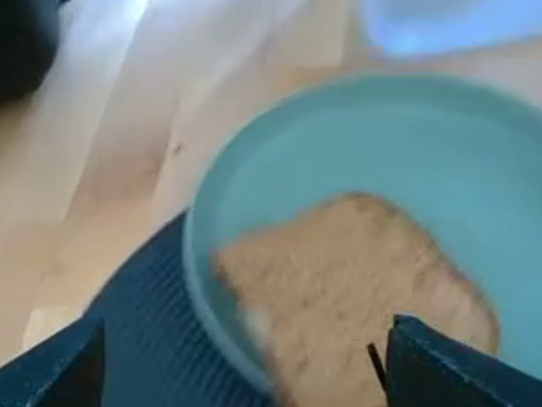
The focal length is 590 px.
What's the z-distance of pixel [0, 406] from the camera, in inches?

2.6 inches.

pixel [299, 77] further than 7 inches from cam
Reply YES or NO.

YES.

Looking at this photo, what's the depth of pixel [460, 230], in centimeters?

28.4 centimeters.

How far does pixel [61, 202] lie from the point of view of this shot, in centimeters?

32.0 centimeters.

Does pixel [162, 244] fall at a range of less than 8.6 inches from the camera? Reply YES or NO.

NO.

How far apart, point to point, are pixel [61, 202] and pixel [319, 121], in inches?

5.8 inches.

